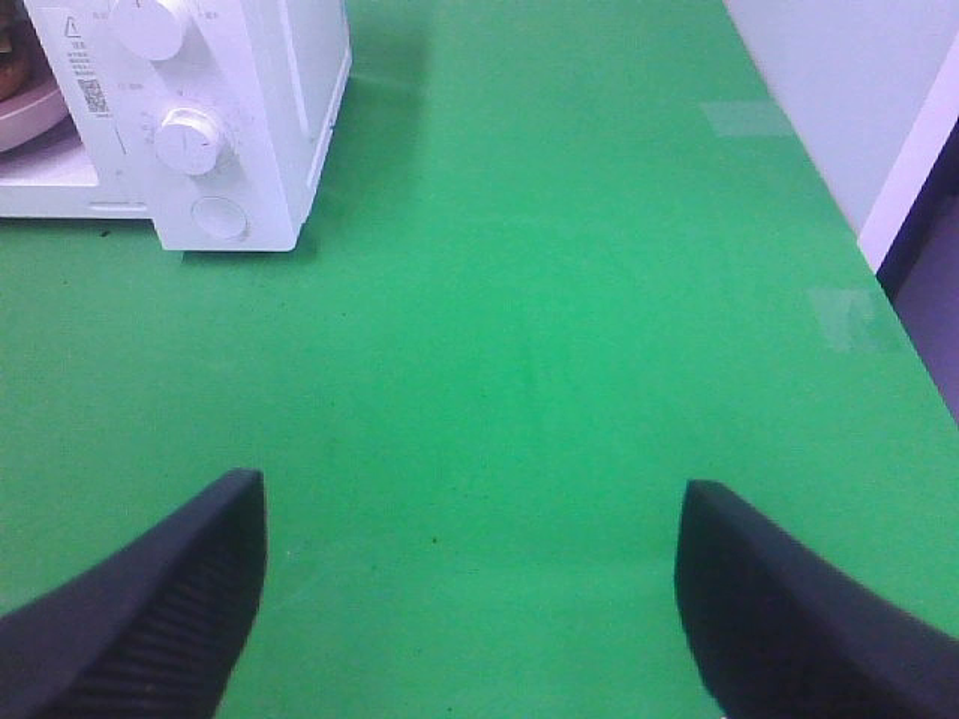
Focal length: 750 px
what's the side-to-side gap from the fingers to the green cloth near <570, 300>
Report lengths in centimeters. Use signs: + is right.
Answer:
6.9
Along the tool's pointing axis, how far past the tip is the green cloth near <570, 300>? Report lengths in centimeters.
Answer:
38.1
